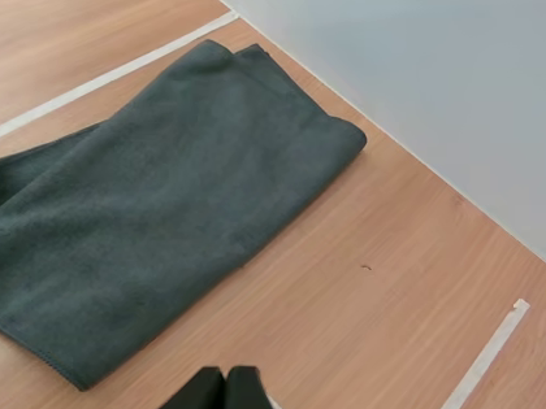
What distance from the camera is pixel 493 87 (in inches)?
17.15

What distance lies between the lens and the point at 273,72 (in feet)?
1.865

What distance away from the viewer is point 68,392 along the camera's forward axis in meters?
0.346

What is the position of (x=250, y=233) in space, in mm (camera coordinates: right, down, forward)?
(-20, 25, 440)

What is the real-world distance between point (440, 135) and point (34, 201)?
1.232 feet

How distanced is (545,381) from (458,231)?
0.513ft

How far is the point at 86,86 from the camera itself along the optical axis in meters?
0.510

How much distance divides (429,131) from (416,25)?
10.5 cm

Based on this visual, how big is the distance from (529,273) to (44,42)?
1.765ft

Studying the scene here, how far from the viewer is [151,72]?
1.766 ft

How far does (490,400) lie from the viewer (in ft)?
1.305

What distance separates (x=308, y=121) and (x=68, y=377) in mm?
335

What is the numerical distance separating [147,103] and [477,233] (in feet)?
1.149

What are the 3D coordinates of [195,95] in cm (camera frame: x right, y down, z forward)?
(-7.8, -11.0, 52.6)

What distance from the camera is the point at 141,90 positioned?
1.707 ft

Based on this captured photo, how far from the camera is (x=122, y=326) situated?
0.372 metres

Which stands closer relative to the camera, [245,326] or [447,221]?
[245,326]

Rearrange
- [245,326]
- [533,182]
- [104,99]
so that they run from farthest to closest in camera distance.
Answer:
[104,99]
[533,182]
[245,326]

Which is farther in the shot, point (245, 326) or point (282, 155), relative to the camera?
point (282, 155)

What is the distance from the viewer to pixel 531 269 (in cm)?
48.1

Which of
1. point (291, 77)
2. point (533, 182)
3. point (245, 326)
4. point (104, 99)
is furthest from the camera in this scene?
point (291, 77)

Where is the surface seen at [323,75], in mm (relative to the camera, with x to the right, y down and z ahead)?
(56, -142, 573)

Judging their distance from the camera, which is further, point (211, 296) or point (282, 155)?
point (282, 155)
